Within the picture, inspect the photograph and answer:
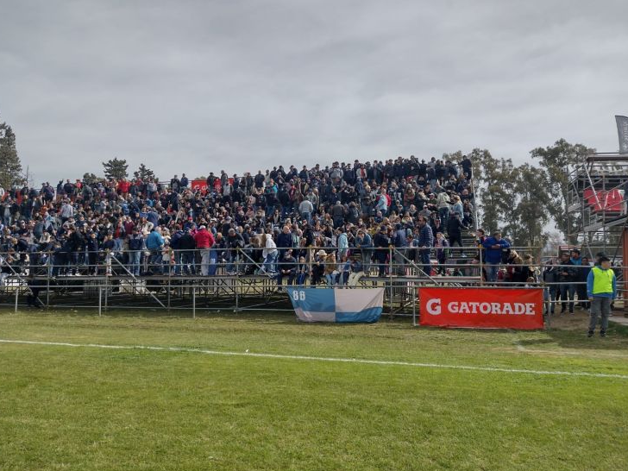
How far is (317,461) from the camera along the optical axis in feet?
18.1

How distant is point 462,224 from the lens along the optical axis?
21758 millimetres

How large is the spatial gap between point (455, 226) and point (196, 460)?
48.3ft

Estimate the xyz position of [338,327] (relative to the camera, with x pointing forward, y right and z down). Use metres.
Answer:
(16.31, 0.73, 2.71)

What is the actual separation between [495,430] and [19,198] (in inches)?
1412

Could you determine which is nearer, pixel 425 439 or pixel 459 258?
pixel 425 439

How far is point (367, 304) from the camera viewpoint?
55.4ft

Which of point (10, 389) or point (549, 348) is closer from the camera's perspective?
point (10, 389)

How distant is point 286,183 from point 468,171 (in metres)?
9.23

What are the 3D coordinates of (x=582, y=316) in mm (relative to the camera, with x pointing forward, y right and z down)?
(17136, 8310, 2495)

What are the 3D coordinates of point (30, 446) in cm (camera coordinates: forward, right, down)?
(593, -306, 227)

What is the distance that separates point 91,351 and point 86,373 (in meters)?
2.46

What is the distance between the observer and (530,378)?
9005 millimetres

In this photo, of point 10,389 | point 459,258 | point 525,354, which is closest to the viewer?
point 10,389

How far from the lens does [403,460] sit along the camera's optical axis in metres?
5.56

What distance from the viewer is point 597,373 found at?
9396 mm

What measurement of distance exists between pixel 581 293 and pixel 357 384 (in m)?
12.8

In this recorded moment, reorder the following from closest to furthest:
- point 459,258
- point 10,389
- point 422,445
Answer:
point 422,445, point 10,389, point 459,258

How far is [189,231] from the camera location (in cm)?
2188

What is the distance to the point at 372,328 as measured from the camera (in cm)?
1595

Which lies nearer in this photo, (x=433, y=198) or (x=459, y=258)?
(x=459, y=258)

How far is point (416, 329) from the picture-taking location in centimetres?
1551

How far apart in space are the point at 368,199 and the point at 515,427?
1930 cm
